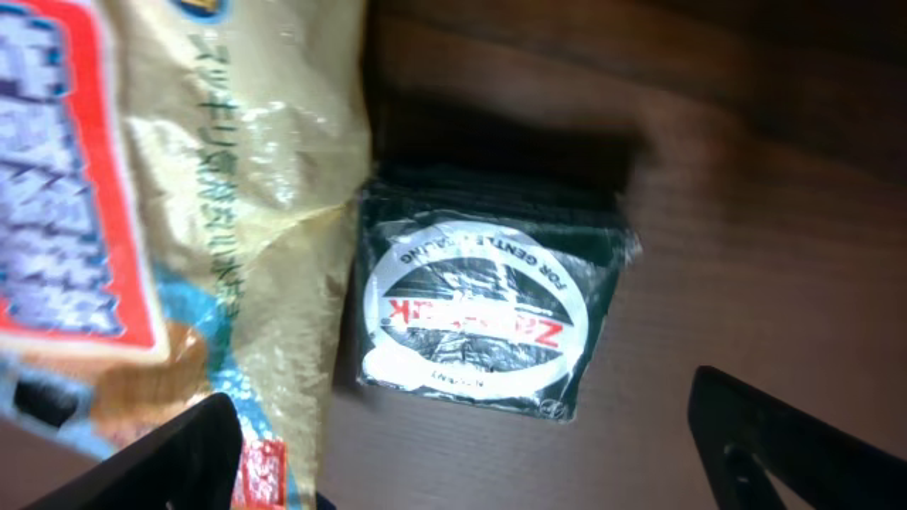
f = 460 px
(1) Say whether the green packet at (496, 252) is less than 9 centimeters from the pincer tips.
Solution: Yes
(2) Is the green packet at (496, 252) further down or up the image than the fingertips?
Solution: Up
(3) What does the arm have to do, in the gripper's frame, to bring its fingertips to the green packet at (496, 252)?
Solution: 1.1 centimeters right, 2.8 centimeters up, 2.3 centimeters forward
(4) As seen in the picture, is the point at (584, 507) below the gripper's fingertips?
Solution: Yes
